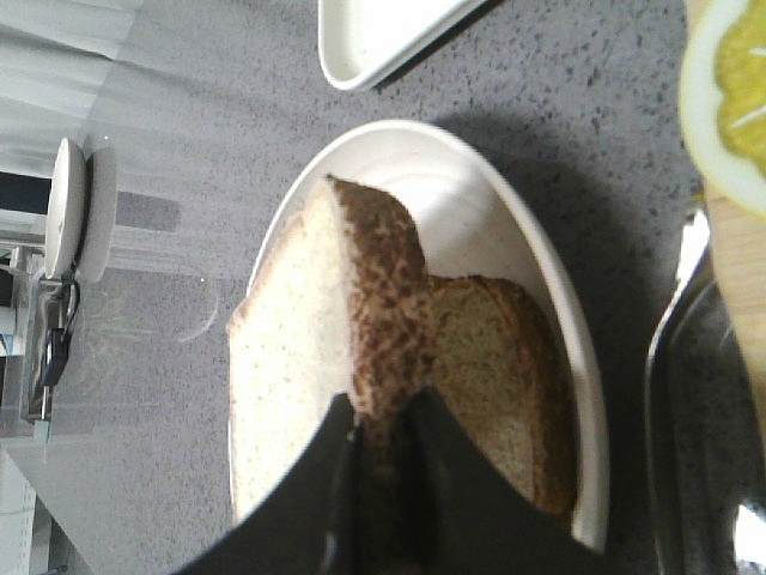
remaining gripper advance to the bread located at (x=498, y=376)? 33 millimetres
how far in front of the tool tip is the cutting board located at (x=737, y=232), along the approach 10 millimetres
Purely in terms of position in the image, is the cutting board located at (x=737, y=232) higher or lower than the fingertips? higher
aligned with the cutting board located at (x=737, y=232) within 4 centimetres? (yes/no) no
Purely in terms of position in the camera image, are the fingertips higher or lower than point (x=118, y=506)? higher
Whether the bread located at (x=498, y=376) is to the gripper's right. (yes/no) yes
